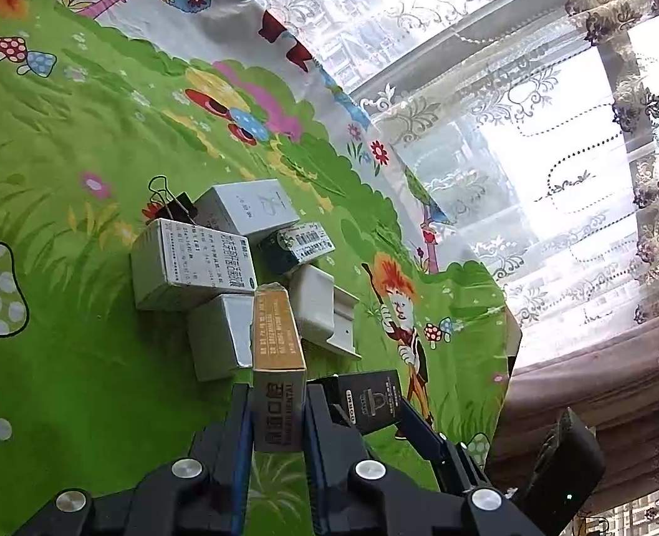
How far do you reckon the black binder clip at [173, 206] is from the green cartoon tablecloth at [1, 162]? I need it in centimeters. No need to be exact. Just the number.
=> 12
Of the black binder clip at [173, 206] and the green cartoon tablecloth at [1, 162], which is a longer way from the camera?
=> black binder clip
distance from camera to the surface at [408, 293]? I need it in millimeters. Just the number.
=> 545
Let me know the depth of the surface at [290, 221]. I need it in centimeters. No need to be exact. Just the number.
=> 31
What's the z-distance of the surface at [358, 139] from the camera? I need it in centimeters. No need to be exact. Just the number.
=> 57
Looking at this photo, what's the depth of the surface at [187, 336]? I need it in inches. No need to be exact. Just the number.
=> 9
